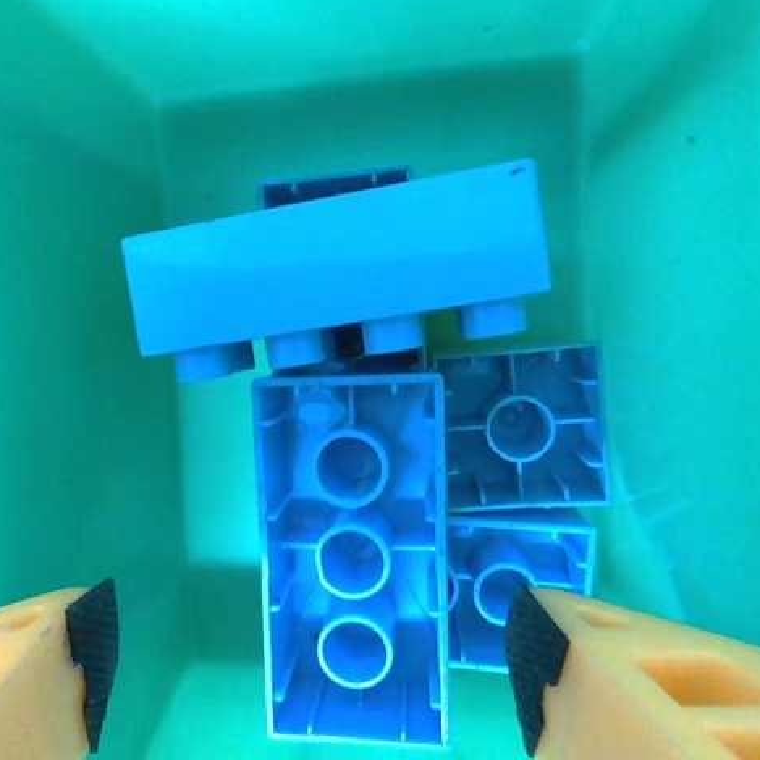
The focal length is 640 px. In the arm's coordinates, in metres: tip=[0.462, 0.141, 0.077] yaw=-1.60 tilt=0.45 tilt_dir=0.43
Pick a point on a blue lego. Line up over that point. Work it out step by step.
Blue lego: at (350, 451)
Going straight down, the gripper lands at: (330, 576)
Gap right in the image ≈ 0.002 m
Gap up in the image ≈ 0.020 m
Image right, in the arm's axes = (cos(yaw), sin(yaw)) = (cos(-1.60), sin(-1.60)) = (-0.029, -1.000)
Image up, in the arm's axes = (-sin(yaw), cos(yaw)) = (1.000, -0.029)
Move = gap right · image right + gap up · image up = 0.002 · (-0.029, -1.000) + 0.020 · (1.000, -0.029) = (0.020, -0.003) m
Target = tip + move = (0.462, 0.141) + (0.020, -0.003) = (0.482, 0.138) m
Distance to move = √(0.020² + (-0.003)²) = 0.02022 m
Lined up before moving (within 0.02 m)? 0.02022 ≥ 0.02, so no
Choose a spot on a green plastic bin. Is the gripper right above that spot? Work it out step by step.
Green plastic bin: at (55, 120)
Going straight down, the gripper lands at: (330, 576)
Gap right in the image ≈ -0.050 m
Gap up in the image ≈ 0.082 m
Image right, in the arm's axes = (cos(yaw), sin(yaw)) = (cos(-1.60), sin(-1.60)) = (-0.029, -1.000)
Image up, in the arm's axes = (-sin(yaw), cos(yaw)) = (1.000, -0.029)
Move = gap right · image right + gap up · image up = -0.050 · (-0.029, -1.000) + 0.082 · (1.000, -0.029) = (0.083, 0.048) m
Target = tip + move = (0.462, 0.141) + (0.083, 0.048) = (0.545, 0.189) m
Distance to move = √(0.083² + 0.048²) = 0.096 m
Lined up (within 0.02 m)? 0.096 ≥ 0.02, so no
